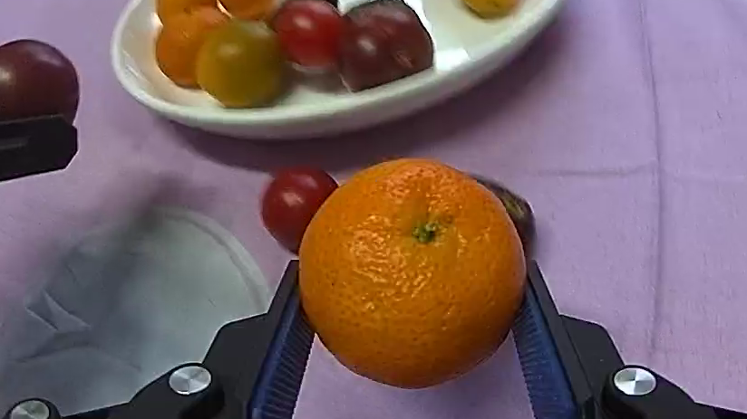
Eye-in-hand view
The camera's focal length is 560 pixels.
> Scanning the photo from the right edge inward, does the red tomato located at [293, 197] show up later than the big mandarin located at [413, 271]?
yes
> To grab the big mandarin located at [413, 271] from the side while staying clear of the red tomato located at [293, 197], approach from its right or left side, camera's view?
right
